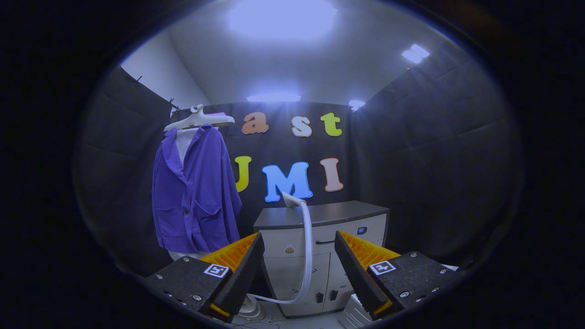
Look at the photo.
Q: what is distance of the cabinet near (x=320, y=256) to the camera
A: It's roughly 17.8 inches from the lens.
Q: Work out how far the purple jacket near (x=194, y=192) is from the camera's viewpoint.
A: The camera is 16.3 inches from the purple jacket near (x=194, y=192).
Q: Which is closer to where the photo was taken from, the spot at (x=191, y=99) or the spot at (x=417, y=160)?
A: The closer one is the spot at (x=417, y=160).
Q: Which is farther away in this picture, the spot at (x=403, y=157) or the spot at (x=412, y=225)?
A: The spot at (x=403, y=157) is deeper.
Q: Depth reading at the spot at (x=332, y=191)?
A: It's about 43.2 inches away.
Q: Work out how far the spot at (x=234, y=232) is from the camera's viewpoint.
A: Somewhere near 17.6 inches.
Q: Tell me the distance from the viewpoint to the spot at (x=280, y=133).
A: Maybe 45.0 inches.
